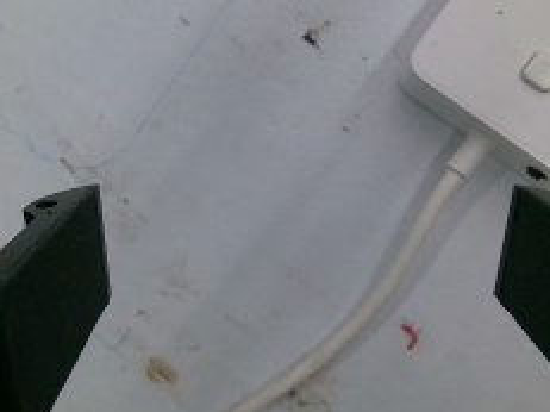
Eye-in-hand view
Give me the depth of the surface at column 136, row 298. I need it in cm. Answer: 23.7
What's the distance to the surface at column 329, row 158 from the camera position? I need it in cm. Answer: 22.8
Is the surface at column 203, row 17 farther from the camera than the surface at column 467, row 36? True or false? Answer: True
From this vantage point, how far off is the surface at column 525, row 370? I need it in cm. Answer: 22.0
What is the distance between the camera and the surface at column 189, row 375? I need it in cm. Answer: 23.5
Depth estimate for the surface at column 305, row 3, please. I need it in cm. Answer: 22.9
